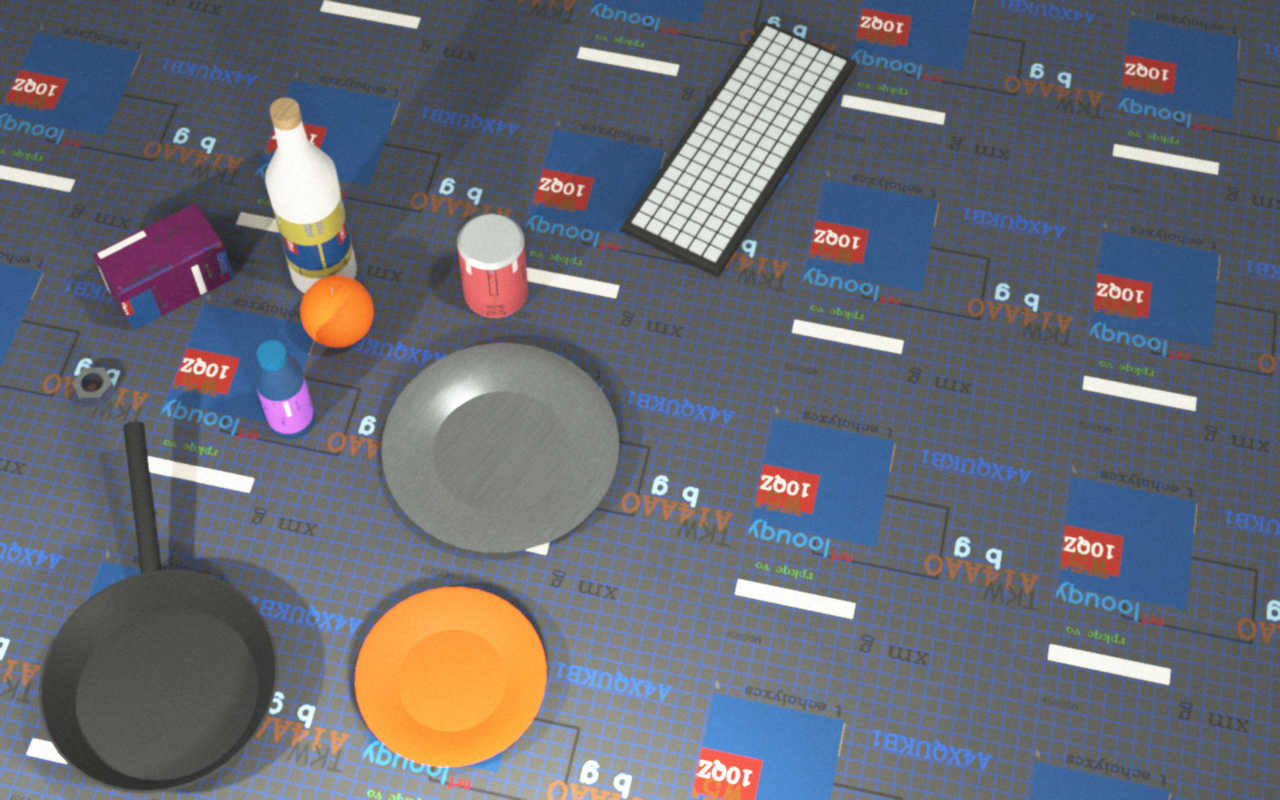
Q1. Which is at a greater distance from the camera, the keyboard near <738, 148> or the pan near <157, 668>?
A1. the keyboard

Q2. Which of these is closer to the viewer: the point at <935, 541> or the point at <259, 7>?
A2. the point at <935, 541>

Q3. what is distance of the plate near <450, 676> to the camera
A3. 2.00 metres

